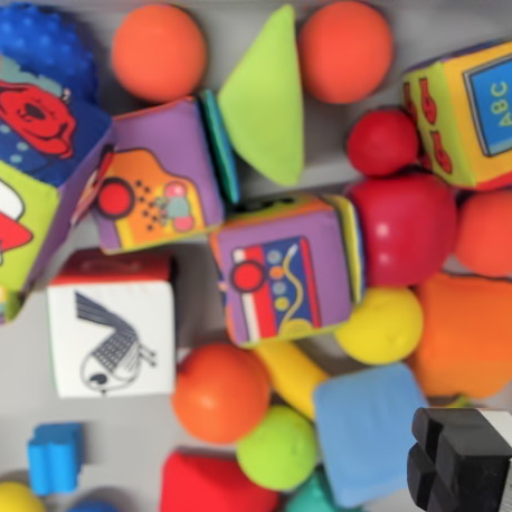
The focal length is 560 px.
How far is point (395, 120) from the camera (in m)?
0.372
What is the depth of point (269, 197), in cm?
40.4
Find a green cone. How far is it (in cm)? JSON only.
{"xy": [266, 95], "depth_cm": 32.5}
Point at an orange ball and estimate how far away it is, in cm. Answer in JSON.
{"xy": [219, 391], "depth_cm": 38.6}
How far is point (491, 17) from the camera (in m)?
0.383
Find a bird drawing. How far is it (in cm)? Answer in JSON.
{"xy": [110, 335], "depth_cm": 36.1}
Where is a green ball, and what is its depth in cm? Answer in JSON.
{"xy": [281, 447], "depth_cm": 41.2}
